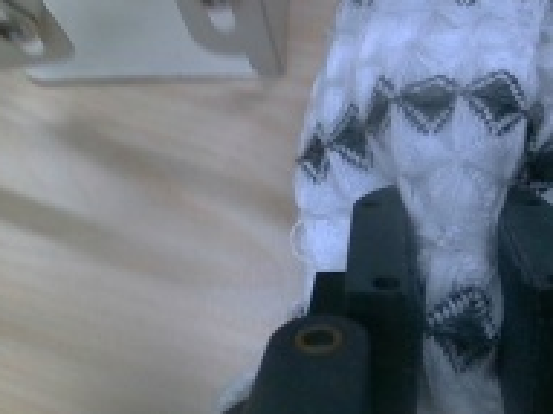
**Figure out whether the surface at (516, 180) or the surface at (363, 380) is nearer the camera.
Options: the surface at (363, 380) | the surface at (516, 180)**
the surface at (363, 380)

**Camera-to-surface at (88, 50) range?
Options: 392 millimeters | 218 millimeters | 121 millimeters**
218 millimeters

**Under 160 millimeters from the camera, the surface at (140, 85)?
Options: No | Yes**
No

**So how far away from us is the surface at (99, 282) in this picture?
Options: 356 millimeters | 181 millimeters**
181 millimeters

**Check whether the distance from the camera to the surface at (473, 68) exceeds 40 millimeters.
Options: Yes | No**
Yes

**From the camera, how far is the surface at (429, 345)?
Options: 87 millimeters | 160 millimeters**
87 millimeters

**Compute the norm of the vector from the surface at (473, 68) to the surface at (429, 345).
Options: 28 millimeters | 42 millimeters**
42 millimeters

